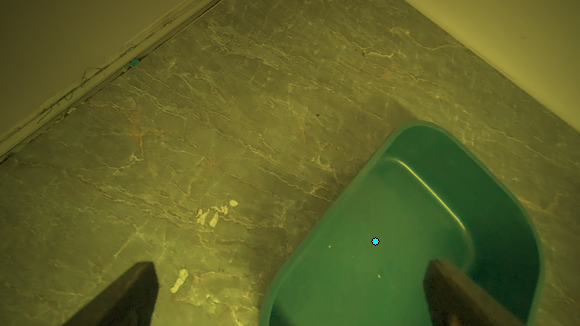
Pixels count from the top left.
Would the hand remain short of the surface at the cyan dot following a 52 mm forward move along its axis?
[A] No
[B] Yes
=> [B]
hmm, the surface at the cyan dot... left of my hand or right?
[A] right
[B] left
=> [A]
